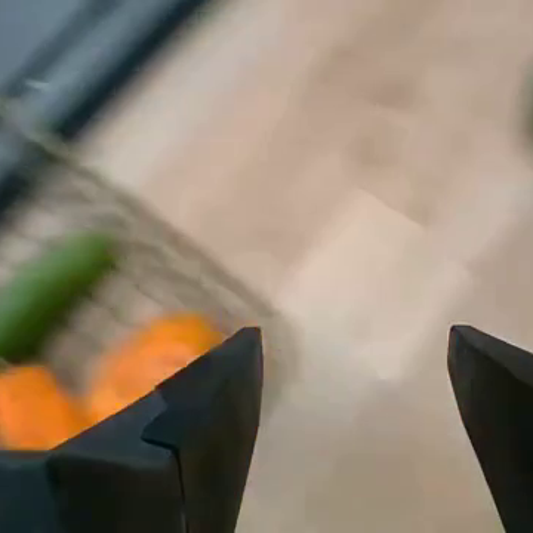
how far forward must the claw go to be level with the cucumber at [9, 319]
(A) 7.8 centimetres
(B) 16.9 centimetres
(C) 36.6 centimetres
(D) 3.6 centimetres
B
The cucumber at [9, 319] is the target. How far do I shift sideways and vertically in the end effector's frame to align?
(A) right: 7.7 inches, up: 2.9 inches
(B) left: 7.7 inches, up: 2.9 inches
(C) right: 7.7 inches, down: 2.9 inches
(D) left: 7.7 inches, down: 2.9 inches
D
